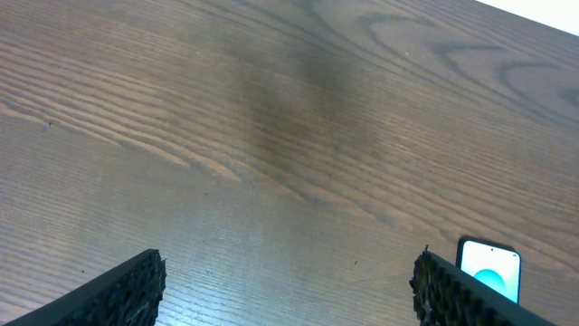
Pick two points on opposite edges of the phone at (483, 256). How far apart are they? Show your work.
Real size ~ 8.1 cm
Opposite edges: (458, 241), (520, 279)
Apparent size = sqrt((520 - 458)**2 + (279 - 241)**2) = 73 px
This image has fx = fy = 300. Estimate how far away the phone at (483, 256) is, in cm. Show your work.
Depth = focal length * real size / apparent size = 300 * 8.1 / 73 = 33.3 cm
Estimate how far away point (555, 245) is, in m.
0.36
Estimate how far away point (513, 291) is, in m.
0.34
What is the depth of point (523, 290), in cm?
34.6
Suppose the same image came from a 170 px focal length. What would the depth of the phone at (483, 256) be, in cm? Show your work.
Depth = focal length * real size / apparent size = 170 * 8.1 / 73 = 18.9 cm
